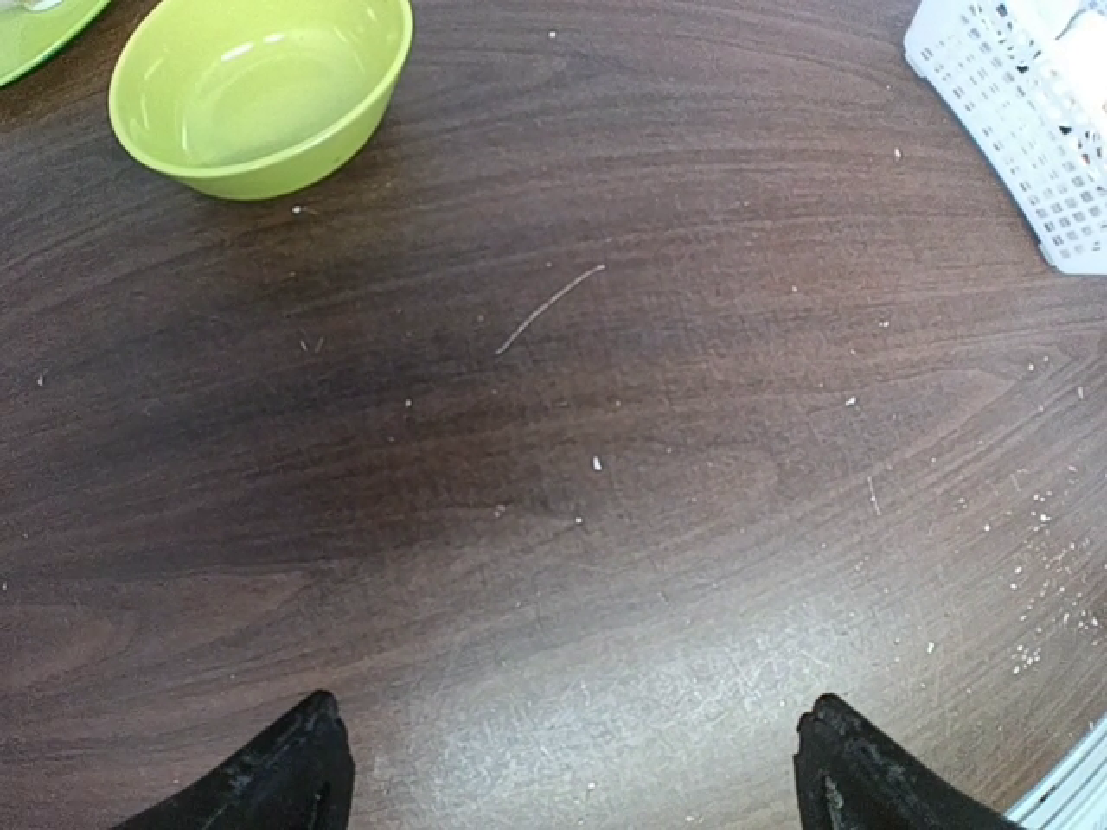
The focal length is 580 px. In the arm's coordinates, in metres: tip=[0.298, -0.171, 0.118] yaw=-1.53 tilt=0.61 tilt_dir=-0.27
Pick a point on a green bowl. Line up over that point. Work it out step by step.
Green bowl: pixel (244, 99)
Where the gripper would land: (509, 627)
Offset right in the picture ≈ -0.120 m
Offset up in the picture ≈ 0.203 m
Picture right, in the arm's axes = (cos(yaw), sin(yaw)) = (cos(-1.53), sin(-1.53)) = (0.041, -0.999)
Picture up, in the arm's axes = (-sin(yaw), cos(yaw)) = (0.999, 0.041)
Move = offset right * picture right + offset up * picture up = -0.120 * (0.041, -0.999) + 0.203 * (0.999, 0.041) = (0.198, 0.128) m
Goal = tip + move = (0.298, -0.171) + (0.198, 0.128) = (0.496, -0.043) m
Distance to move = sqrt(0.198^2 + 0.128^2) = 0.236 m
Lined up before the move (within 0.02 m)? 0.236 >= 0.02, so no
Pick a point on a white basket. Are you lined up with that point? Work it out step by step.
White basket: pixel (986, 52)
Where the gripper would land: (509, 627)
Offset right in the picture ≈ 0.258 m
Offset up in the picture ≈ 0.294 m
Picture right, in the arm's axes = (cos(yaw), sin(yaw)) = (cos(-1.53), sin(-1.53)) = (0.041, -0.999)
Picture up, in the arm's axes = (-sin(yaw), cos(yaw)) = (0.999, 0.041)
Move = offset right * picture right + offset up * picture up = 0.258 * (0.041, -0.999) + 0.294 * (0.999, 0.041) = (0.304, -0.246) m
Goal = tip + move = (0.298, -0.171) + (0.304, -0.246) = (0.602, -0.417) m
Distance to move = sqrt(0.304^2 + (-0.246)^2) = 0.391 m
Lined up (within 0.02 m)? 0.391 >= 0.02, so no
